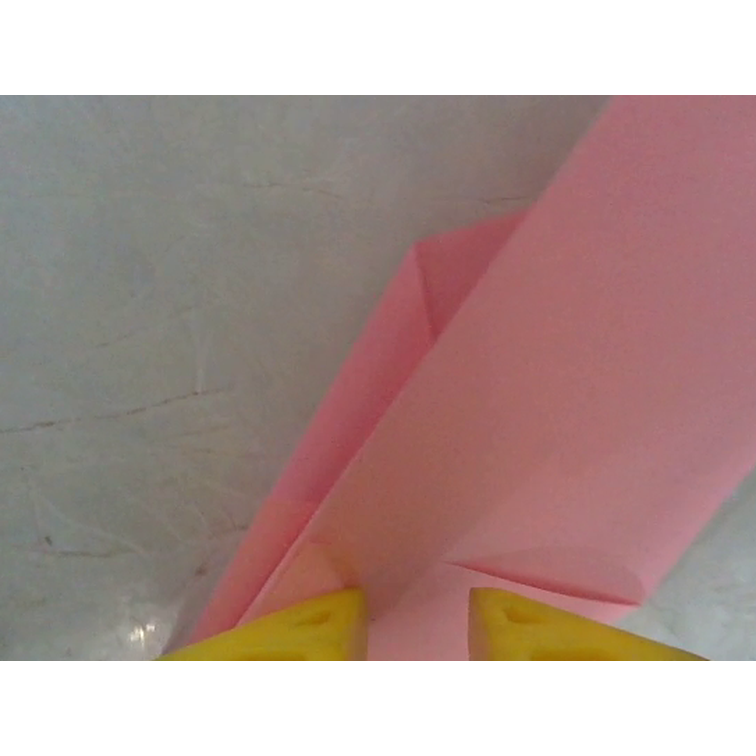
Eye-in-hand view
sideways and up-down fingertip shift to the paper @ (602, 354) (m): 0.039 right, 0.033 up
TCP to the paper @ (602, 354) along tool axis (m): 0.039
